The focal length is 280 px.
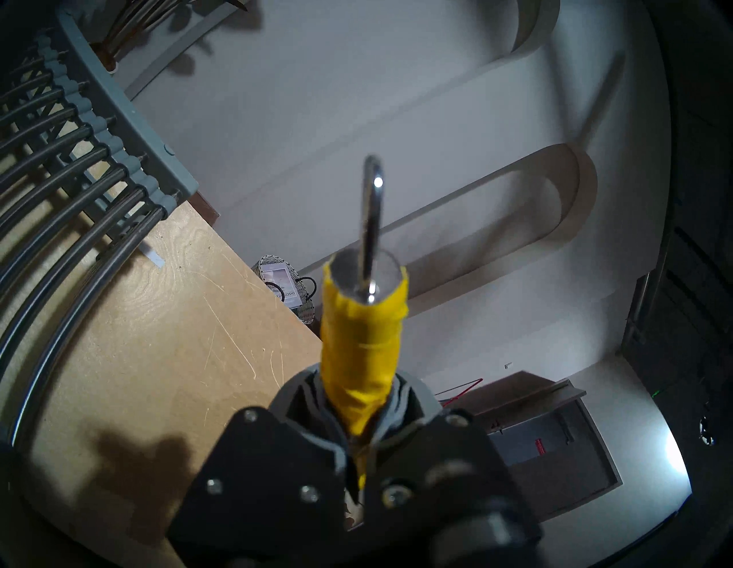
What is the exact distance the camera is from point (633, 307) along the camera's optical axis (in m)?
2.727

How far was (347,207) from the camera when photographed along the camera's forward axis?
150.1 cm

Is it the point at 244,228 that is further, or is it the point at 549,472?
the point at 549,472

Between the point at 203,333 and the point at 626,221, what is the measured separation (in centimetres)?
263.7

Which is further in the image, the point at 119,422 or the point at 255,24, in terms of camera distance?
the point at 255,24

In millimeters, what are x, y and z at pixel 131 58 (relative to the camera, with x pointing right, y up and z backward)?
(-1013, 989, -911)

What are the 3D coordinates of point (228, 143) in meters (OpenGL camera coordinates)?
(-0.705, 0.739, -1.398)

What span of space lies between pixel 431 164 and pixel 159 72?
1.450 metres

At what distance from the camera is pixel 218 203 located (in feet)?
5.244

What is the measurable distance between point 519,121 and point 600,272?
5.136ft

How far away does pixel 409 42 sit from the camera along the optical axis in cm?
118.4

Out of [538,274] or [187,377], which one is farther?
[538,274]

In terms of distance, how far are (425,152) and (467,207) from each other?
593mm

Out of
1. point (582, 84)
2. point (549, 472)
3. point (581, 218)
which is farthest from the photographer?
point (549, 472)

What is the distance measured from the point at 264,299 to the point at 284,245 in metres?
1.301

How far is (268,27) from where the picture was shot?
3.565 ft

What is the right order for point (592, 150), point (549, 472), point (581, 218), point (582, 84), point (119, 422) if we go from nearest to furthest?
point (119, 422), point (582, 84), point (592, 150), point (581, 218), point (549, 472)

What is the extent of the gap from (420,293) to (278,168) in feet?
4.474

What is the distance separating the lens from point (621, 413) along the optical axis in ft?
9.357

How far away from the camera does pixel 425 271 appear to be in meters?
2.070

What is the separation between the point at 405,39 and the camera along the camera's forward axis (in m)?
1.174

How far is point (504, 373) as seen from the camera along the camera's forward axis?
3186 mm

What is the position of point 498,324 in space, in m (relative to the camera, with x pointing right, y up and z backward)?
(1.146, -0.352, -2.236)
